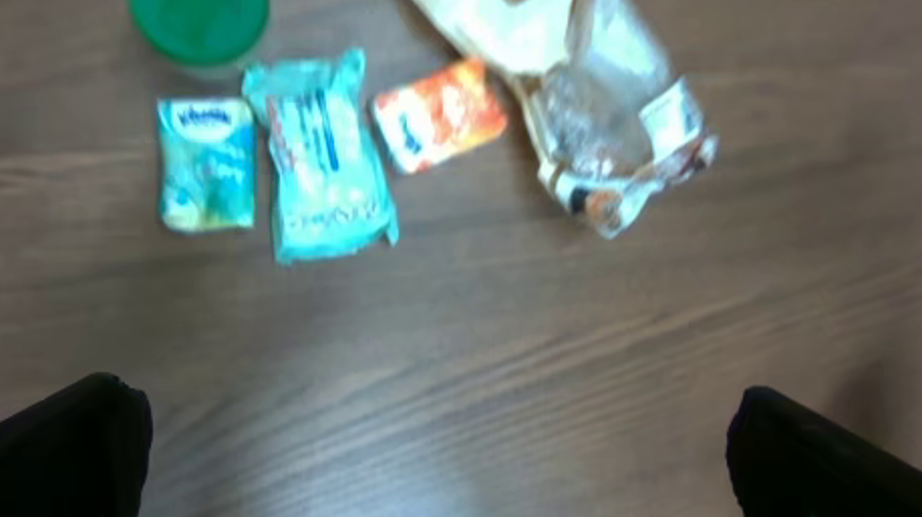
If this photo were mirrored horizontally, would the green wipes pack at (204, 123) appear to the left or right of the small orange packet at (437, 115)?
right
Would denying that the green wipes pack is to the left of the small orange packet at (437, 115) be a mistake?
yes
